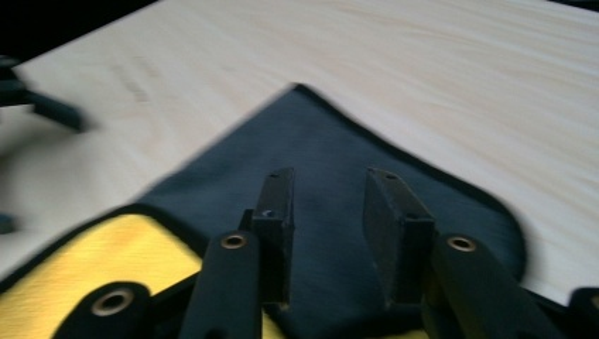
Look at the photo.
(1) Estimate the distance between the camera and the spot at pixel (451,242). (in millimetres) Roughly is fine. Don't use digits.
Solution: Seventy millimetres.
(2) Estimate the distance between the camera and the dark cloth at pixel (325,141). (in millimetres) Roughly is fine. Don't use digits.
Solution: Two hundred seven millimetres.
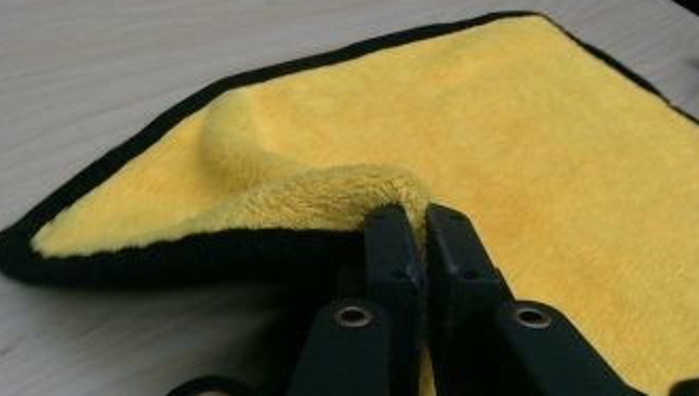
(3) Estimate the distance between the camera and the spot at pixel (585,278). (in millimetres) Roughly is fine. Don't use digits.
Solution: One hundred eighty-five millimetres.
(4) Estimate the distance between the camera and the spot at pixel (623,126). (in millimetres) Roughly is fine. Don't use digits.
Solution: Two hundred seventy-one millimetres.
